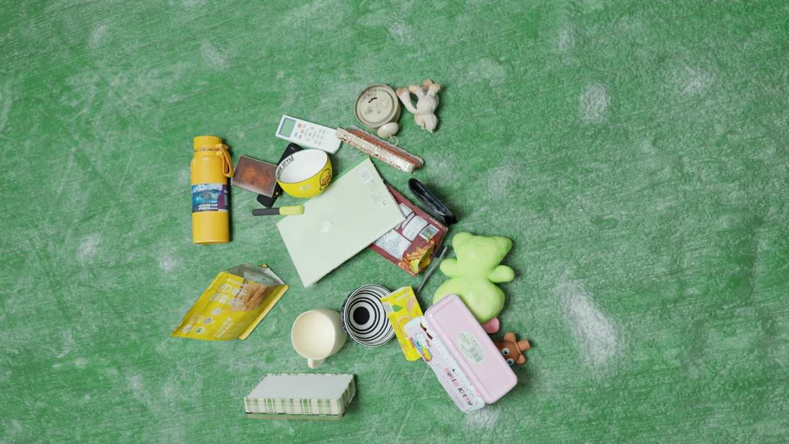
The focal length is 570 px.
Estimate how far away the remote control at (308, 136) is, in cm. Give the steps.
Edges: (278, 126), (340, 144)
Physical span parallel to the image plane ~ 14.1 cm
Span in pixels = sqrt((340 - 278)**2 + (144 - 126)**2) = 65 px
Distance = focal length * physical span / span in pixels = 570 * 14.1 / 65 = 123.6 cm
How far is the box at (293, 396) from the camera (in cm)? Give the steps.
Edges: (244, 396), (354, 396)
Physical span parallel to the image plane ~ 21.9 cm
Span in pixels = 354 - 244 = 110 px
Distance = focal length * physical span / span in pixels = 570 * 21.9 / 110 = 113.5 cm
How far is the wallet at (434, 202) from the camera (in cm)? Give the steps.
Edges: (408, 180), (452, 224)
Physical span parallel to the image plane ~ 12.3 cm
Span in pixels = sqrt((452 - 408)**2 + (224 - 180)**2) = 62 px
Distance = focal length * physical span / span in pixels = 570 * 12.3 / 62 = 113.1 cm
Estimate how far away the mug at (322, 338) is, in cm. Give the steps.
Edges: (294, 349), (339, 314)
Physical span parallel to the image plane ~ 11.5 cm
Span in pixels = sqrt((339 - 294)**2 + (349 - 314)**2) = 57 px
Distance = focal length * physical span / span in pixels = 570 * 11.5 / 57 = 115.0 cm
